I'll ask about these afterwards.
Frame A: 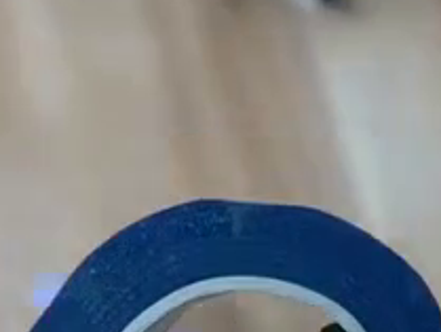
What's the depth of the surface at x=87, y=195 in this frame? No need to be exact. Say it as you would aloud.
two hundred forty-seven millimetres
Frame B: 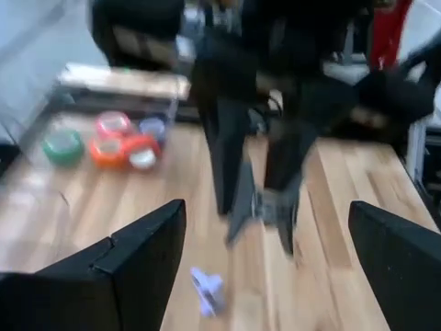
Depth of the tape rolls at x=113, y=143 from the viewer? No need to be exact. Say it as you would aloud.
five hundred forty-three millimetres
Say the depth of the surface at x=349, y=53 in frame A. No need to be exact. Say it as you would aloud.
two hundred thirty-two millimetres
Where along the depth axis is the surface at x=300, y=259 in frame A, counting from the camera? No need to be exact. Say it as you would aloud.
eighty-five millimetres
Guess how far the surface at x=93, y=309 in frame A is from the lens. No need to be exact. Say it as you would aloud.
eighty-nine millimetres
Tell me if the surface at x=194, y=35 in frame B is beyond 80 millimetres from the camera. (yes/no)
yes
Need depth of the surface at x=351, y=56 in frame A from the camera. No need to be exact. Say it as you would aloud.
two hundred thirty-two millimetres
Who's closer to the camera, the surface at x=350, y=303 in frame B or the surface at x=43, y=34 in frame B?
the surface at x=350, y=303 in frame B
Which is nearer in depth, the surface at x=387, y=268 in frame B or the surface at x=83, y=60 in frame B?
the surface at x=387, y=268 in frame B
